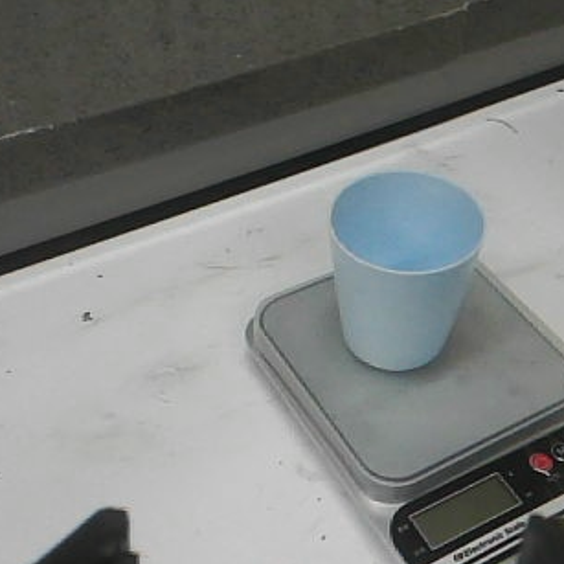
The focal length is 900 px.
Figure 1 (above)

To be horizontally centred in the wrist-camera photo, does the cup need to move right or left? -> left
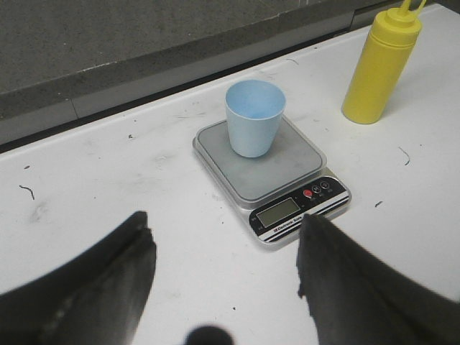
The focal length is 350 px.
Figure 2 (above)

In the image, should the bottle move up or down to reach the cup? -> down
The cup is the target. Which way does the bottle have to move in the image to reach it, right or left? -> left
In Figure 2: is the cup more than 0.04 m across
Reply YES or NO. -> YES
